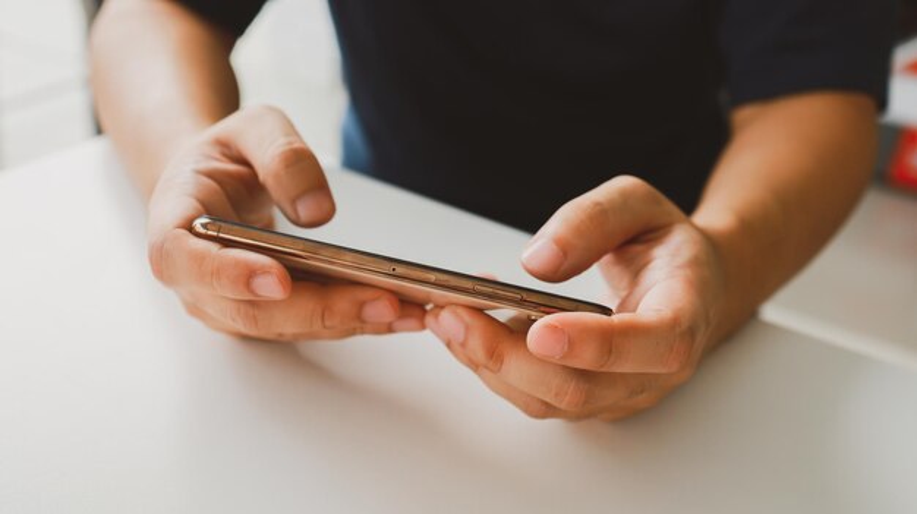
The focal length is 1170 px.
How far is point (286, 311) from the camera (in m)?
0.435
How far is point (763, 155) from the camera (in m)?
0.568
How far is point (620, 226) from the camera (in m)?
0.440
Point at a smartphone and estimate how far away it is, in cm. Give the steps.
Pixel: (387, 271)
Edge pixels: (191, 227), (610, 315)
Apparent size = √((610 − 191)² + (315 − 227)²) = 428 px
Real size ≈ 14.6 cm
Distance = focal length × real size / apparent size = 1170 × 14.6 / 428 = 39.9 cm
